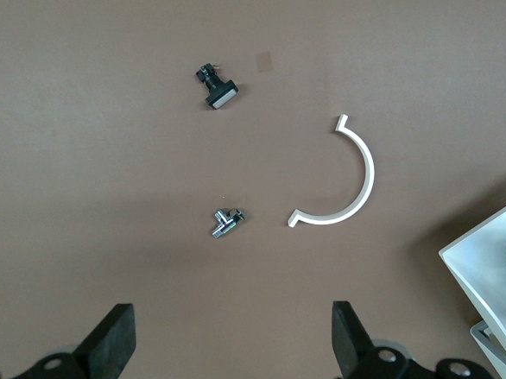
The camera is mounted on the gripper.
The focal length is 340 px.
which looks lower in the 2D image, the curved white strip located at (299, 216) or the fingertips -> The fingertips.
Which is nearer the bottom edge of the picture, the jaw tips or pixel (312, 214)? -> The jaw tips.
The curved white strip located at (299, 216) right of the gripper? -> Yes.
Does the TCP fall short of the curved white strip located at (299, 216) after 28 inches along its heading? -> No.
